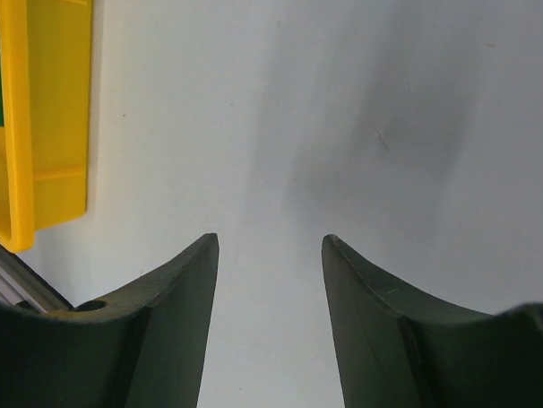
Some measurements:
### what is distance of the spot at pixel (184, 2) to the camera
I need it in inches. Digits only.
8.4

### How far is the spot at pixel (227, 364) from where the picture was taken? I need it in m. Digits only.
0.256

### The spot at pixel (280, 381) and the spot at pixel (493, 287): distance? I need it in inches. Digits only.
5.7

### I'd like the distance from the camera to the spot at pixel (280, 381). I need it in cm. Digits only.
23.1

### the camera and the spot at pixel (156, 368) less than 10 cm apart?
Yes.

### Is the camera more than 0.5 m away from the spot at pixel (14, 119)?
No.

